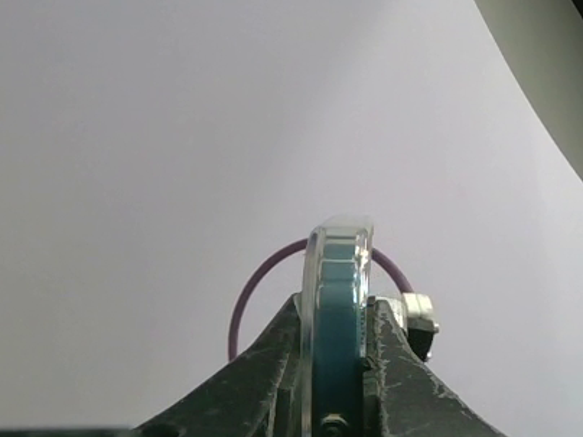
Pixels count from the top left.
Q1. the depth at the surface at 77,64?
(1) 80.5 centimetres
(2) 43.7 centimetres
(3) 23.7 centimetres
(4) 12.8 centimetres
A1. 1

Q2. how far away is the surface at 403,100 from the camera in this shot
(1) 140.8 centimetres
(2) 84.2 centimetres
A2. 2

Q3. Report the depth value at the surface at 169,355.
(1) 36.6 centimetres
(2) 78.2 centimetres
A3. 2

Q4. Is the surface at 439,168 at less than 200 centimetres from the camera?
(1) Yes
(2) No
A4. 1

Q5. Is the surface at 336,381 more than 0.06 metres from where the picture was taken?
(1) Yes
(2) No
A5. 1

